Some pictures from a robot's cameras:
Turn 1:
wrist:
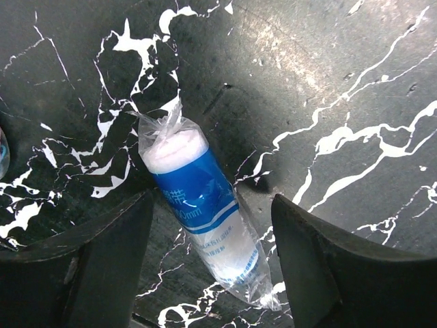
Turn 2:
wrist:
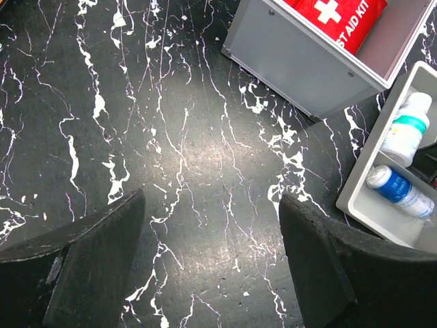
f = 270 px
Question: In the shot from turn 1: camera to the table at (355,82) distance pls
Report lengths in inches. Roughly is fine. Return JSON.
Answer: {"answer_in": 5}

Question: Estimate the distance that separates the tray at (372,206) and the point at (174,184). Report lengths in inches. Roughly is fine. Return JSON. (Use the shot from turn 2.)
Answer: {"answer_in": 10}

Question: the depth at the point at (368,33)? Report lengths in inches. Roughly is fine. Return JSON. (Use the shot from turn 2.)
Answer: {"answer_in": 14}

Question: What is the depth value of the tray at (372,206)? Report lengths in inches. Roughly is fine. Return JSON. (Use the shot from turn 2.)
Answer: {"answer_in": 14}

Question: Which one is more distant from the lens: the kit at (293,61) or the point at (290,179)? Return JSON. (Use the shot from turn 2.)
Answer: {"answer": "point at (290,179)"}

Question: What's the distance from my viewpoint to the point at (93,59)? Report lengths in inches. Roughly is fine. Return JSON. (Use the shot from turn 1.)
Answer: {"answer_in": 5}

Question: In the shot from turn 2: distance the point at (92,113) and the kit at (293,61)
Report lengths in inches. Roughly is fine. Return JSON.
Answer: {"answer_in": 9}

